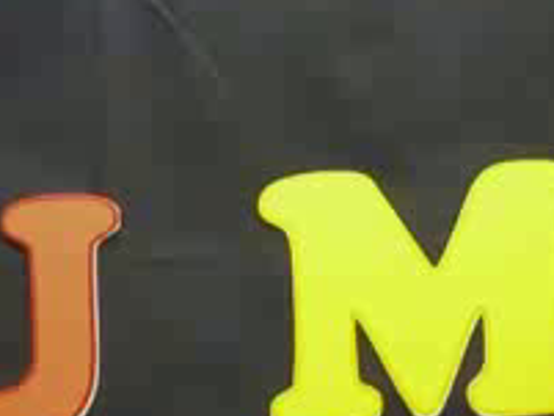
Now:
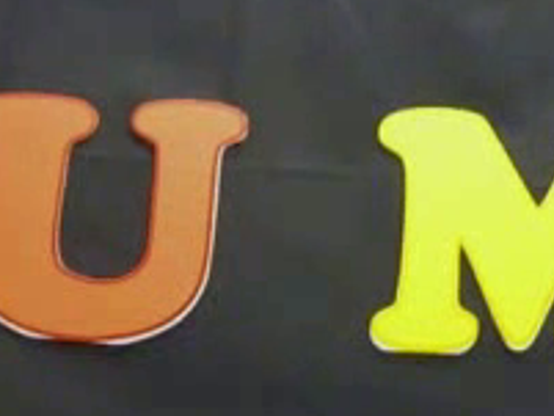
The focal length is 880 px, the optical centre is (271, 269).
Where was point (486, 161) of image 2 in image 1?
[375, 223]
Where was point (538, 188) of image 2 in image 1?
[433, 246]
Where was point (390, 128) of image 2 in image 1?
[269, 199]
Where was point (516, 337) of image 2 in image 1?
[424, 407]
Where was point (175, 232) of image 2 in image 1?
[59, 335]
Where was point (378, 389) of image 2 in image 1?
out of view
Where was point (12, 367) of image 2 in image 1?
out of view
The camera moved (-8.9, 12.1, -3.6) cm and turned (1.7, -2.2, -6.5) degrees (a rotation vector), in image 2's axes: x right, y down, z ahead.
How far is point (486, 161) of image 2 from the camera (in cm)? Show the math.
Match in image 1: (375, 223)
Lens distortion: too large to triangulate
Depth ≈ 92.2 cm
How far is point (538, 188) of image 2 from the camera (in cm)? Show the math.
Match in image 1: (433, 246)
Lens distortion: too large to triangulate
Depth ≈ 91.2 cm
